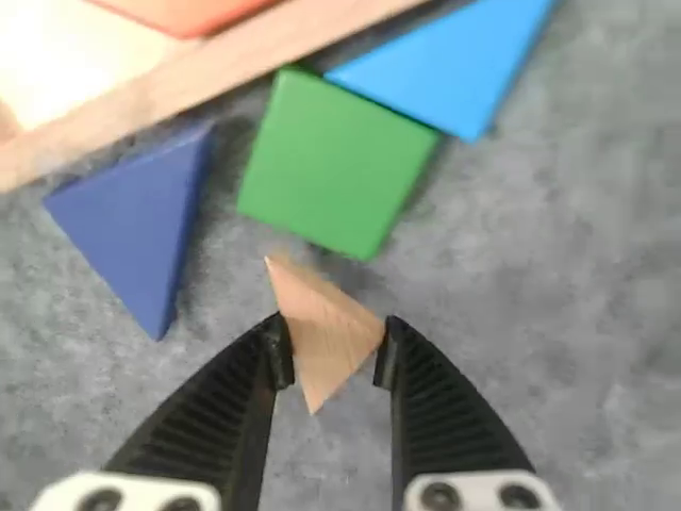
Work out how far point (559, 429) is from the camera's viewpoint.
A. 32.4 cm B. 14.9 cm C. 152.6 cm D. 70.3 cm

B

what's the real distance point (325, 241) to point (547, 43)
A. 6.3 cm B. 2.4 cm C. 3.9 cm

A

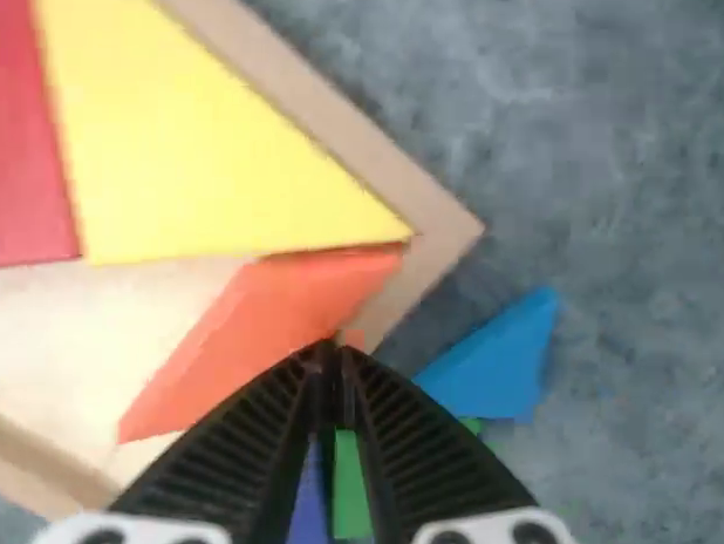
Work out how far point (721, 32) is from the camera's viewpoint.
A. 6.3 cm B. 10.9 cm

B

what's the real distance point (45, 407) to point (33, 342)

1.7 cm

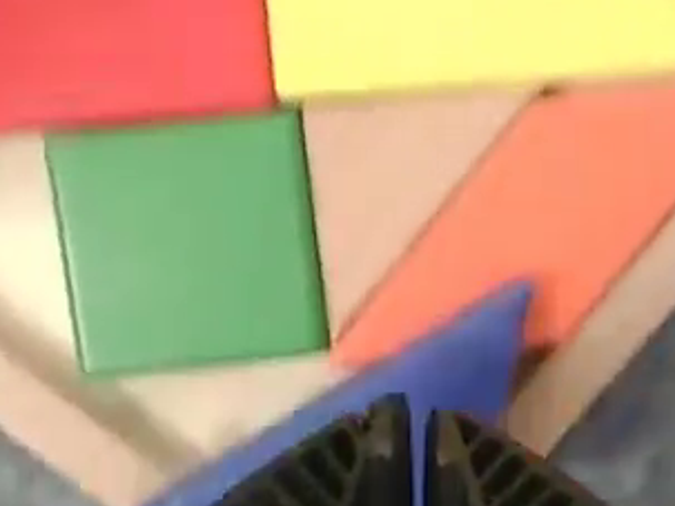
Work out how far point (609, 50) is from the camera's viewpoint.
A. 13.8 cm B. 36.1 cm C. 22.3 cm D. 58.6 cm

A

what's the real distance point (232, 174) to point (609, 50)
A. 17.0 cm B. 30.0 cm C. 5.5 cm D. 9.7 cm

C

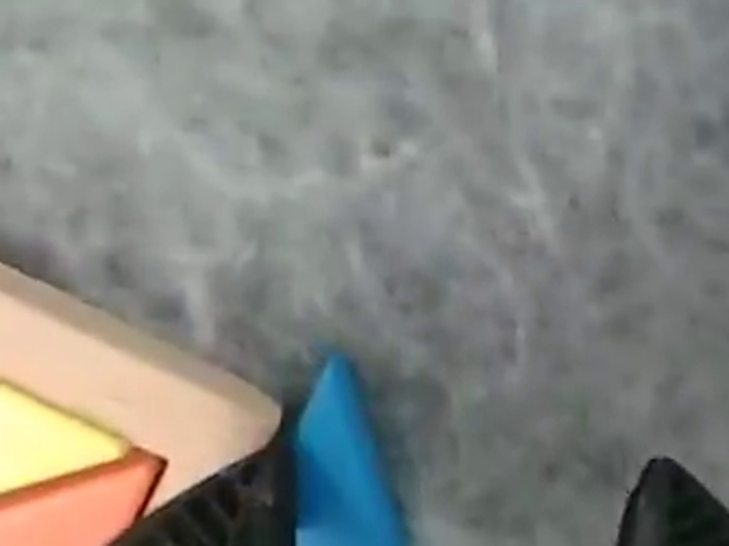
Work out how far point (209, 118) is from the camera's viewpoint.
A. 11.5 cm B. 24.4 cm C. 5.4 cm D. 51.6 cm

A

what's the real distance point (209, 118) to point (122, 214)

1.6 cm

